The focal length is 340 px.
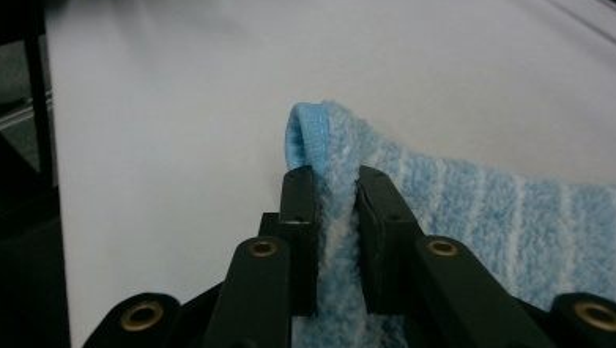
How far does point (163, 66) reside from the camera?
19.9 cm

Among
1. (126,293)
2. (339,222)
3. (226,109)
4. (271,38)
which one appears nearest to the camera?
(339,222)

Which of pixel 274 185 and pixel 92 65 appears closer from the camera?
pixel 274 185

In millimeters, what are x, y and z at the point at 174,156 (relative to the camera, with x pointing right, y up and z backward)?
(-65, 8, -165)

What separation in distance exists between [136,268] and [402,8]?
19.8cm

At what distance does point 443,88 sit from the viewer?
17.0cm

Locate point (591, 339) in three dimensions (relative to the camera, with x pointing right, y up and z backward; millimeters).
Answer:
(40, -23, -48)

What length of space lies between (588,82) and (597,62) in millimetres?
16

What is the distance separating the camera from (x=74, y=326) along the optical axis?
128 millimetres

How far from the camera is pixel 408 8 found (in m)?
0.204

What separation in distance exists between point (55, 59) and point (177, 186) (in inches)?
5.47

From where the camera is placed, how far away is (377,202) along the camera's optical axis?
0.261ft

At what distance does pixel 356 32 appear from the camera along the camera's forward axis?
19.8 cm

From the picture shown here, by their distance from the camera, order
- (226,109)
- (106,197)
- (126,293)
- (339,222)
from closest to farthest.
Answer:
(339,222) < (126,293) < (106,197) < (226,109)

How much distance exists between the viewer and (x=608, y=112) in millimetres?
154

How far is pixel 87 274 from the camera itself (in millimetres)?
138

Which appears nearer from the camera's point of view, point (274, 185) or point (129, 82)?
point (274, 185)

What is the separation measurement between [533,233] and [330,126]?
0.215 ft

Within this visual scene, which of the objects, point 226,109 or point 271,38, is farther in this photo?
point 271,38

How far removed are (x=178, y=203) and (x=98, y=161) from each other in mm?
53

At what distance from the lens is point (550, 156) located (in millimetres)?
146

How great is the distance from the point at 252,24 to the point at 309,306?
7.30 inches

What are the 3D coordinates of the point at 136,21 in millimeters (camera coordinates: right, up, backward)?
(-115, 102, -225)
